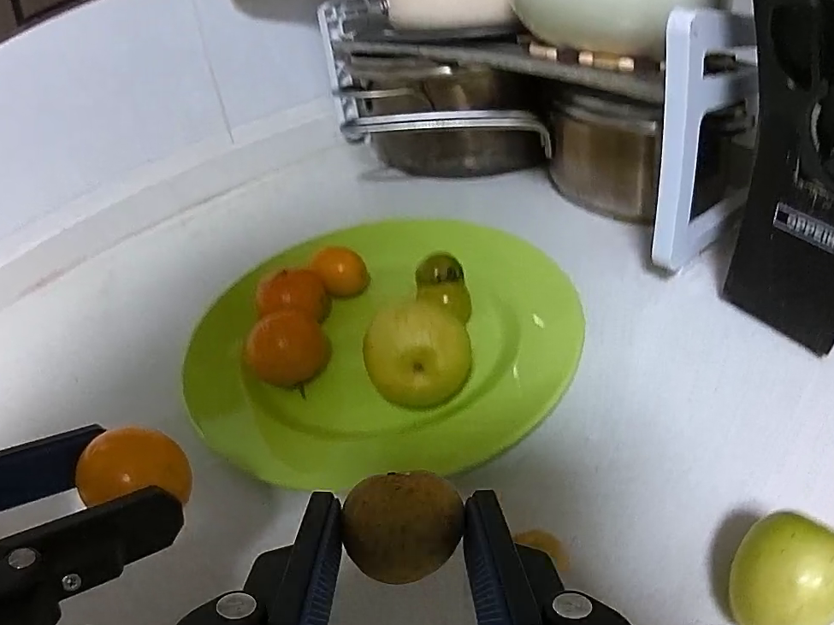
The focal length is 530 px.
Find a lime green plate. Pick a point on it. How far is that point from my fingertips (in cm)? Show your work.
Where the fingertips would meet: at (406, 508), depth ≈ 12.9 cm
Lime green plate: at (334, 433), depth ≈ 24.8 cm
Forward = object depth - fingertip depth = 24.8 - 12.9 = 11.9 cm
Right of the fingertips ≈ -3.3 cm
Down from the fingertips ≈ -0.3 cm
Straight-line distance = √(forward² + right² + down²) = √(11.9² + (-3.3)² + (-0.3)²) = 12.4 cm
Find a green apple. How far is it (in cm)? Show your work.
Location: (416, 349)
Edge pixels: (365, 367), (470, 341)
Size in pixels = √((470 - 365)² + (367 - 341)²) = 108 px
True size ≈ 4.9 cm
Depth = focal length · true size / size in pixels = 530 · 4.9 / 108 = 24.0 cm
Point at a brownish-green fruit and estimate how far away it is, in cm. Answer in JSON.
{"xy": [401, 522], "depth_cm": 11.0}
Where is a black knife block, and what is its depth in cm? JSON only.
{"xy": [829, 156], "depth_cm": 18.6}
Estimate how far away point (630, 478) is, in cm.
21.3
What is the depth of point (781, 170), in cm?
21.9
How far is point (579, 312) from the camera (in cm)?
26.5
